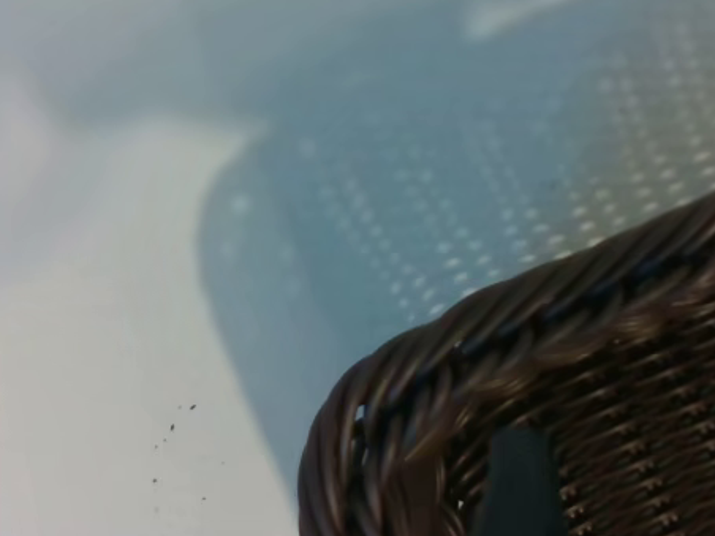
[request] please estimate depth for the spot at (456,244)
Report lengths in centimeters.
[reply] 22.9
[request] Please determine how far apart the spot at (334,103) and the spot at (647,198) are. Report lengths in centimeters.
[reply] 9.0
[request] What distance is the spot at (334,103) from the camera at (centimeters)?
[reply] 22.4
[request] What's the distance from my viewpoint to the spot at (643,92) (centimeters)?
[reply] 21.5
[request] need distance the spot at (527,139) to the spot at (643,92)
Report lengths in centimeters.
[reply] 3.4
